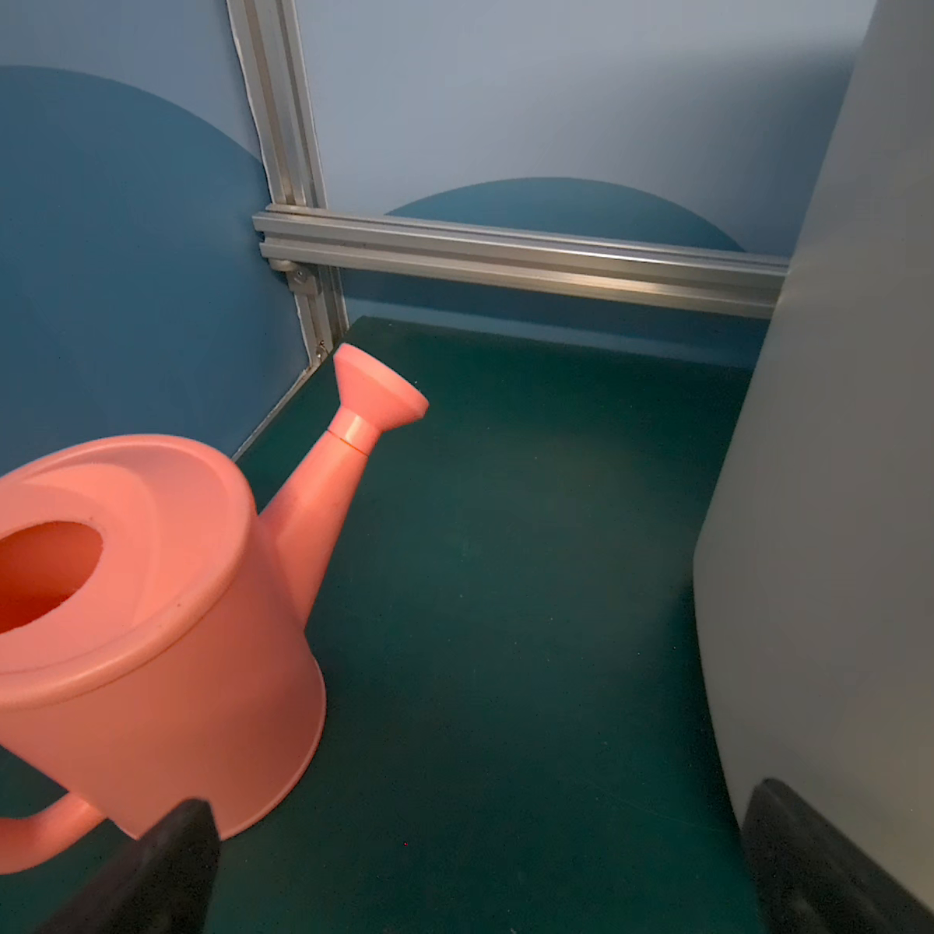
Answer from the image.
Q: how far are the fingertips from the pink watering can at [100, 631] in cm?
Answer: 10.3
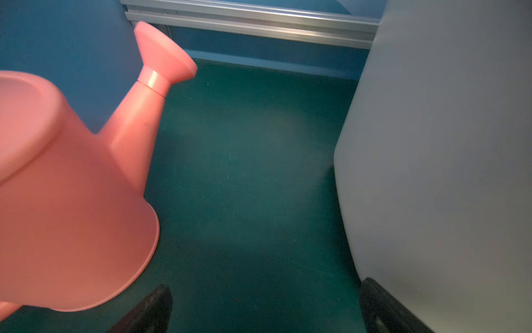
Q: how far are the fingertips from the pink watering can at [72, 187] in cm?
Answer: 10.0
